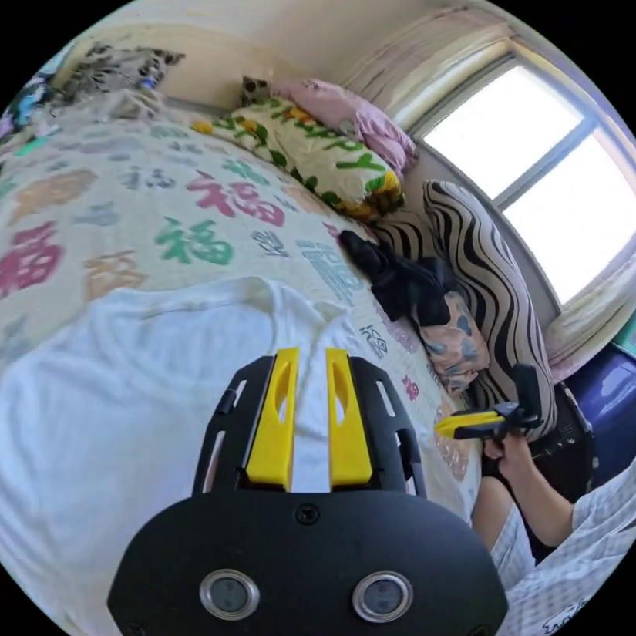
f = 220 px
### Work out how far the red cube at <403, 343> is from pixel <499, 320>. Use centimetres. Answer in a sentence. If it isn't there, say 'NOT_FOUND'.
NOT_FOUND

### What is the distance between the camera and pixel <348, 199>? Use centimetres. Tell me briefly.
Close to 83.2 cm.

### How much distance lies between pixel <313, 425> and the striped cushion at <479, 260>, point to point? Use centimetres. Tell me briefly. If it isn't there, say 'NOT_FOUND'.
approx 82.1 cm

### please estimate depth for pixel <186, 447>
Use centimetres. Tell me briefly.
Approximately 14.5 cm.

